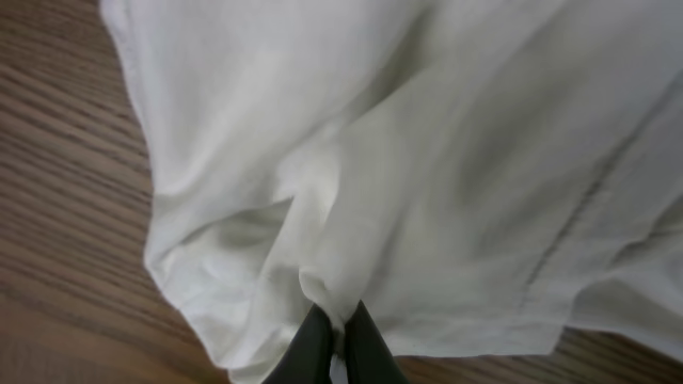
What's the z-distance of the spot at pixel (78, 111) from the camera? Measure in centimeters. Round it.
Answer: The distance from the camera to the spot at pixel (78, 111) is 12 cm.
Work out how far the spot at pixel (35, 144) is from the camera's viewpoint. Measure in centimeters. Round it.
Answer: The estimated depth of the spot at pixel (35, 144) from the camera is 12 cm.
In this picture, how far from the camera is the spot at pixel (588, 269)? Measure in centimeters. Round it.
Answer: The spot at pixel (588, 269) appears at a camera distance of 12 cm.
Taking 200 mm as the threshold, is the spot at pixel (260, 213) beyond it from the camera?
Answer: no
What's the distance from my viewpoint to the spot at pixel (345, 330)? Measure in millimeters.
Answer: Measured from the camera, the spot at pixel (345, 330) is 77 mm away.
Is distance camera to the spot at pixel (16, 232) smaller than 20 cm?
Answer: yes
